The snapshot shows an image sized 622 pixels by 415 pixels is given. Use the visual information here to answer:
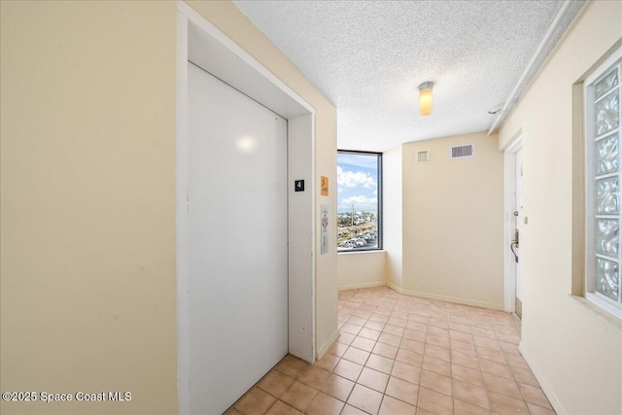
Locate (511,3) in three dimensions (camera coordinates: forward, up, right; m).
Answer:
(1.19, 1.08, 1.06)

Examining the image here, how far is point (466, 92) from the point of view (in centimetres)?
210

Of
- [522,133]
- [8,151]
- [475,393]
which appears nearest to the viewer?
[8,151]

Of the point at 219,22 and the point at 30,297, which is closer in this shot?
the point at 30,297

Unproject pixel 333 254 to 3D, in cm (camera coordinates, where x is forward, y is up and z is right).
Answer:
(231, -48, 23)

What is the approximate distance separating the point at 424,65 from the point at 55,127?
6.81ft

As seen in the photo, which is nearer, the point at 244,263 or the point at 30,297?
the point at 30,297

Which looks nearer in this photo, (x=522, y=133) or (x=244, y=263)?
(x=244, y=263)

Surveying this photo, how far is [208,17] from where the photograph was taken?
1087 mm

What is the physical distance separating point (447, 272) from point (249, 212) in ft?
10.1

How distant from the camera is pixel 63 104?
0.67 meters

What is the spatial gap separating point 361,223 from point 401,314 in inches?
62.8

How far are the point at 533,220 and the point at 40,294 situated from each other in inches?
112

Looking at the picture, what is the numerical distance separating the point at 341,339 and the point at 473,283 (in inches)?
84.5

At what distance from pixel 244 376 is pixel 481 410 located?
5.25 feet

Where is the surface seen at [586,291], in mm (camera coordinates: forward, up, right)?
(1295, -478, 1576)

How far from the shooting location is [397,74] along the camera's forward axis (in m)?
1.81

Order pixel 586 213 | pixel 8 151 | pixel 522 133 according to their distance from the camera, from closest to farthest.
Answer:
pixel 8 151
pixel 586 213
pixel 522 133

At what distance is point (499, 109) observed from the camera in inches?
94.1

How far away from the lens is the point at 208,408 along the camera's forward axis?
138cm

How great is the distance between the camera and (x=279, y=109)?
1.90 metres

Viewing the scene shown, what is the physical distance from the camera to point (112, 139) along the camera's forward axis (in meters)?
0.76

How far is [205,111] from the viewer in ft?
4.57
